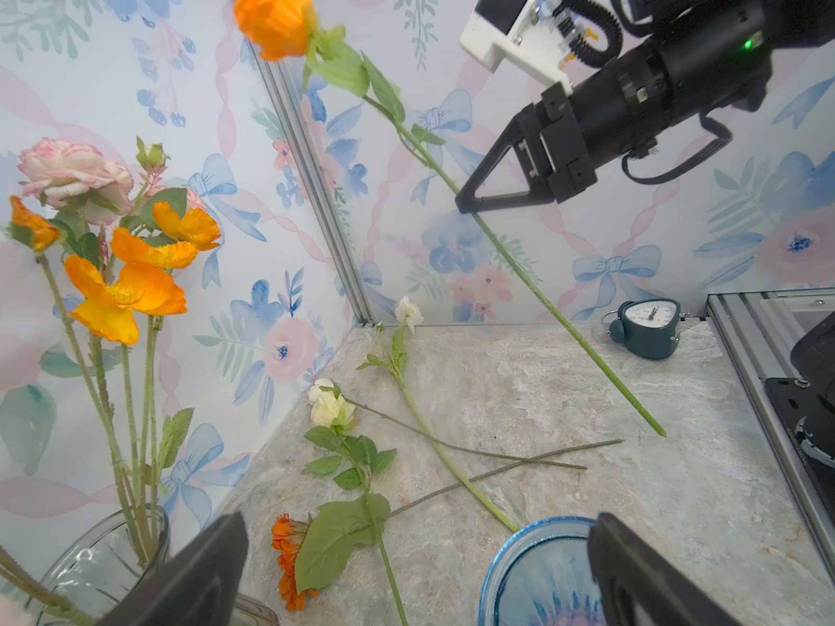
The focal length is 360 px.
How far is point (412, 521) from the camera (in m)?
0.450
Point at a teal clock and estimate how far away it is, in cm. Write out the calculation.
Pixel: (646, 324)
Edge pixels: (641, 356), (646, 299)
Span in the image = sqrt((646 - 641)^2 + (356 - 299)^2) = 57 px
Physical span ≈ 9.0 cm
Distance from the camera = focal length * physical span / span in the image = 360 * 9.0 / 57 = 56.8 cm
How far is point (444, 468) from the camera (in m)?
0.499
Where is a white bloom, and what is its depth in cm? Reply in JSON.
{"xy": [408, 313], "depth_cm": 82.3}
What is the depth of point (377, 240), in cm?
79.3
